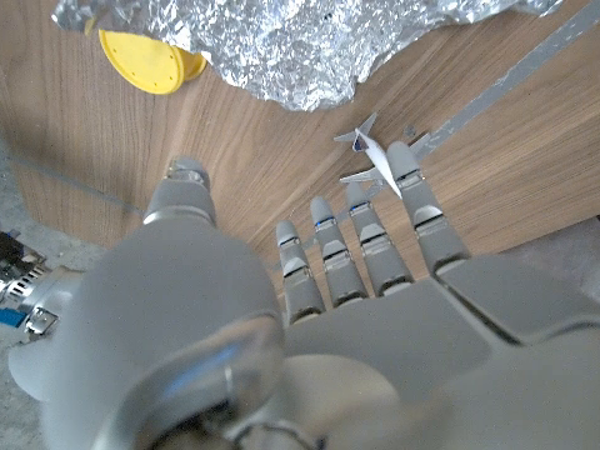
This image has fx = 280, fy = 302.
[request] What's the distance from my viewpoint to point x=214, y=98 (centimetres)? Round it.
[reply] 33
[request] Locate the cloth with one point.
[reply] cloth not visible
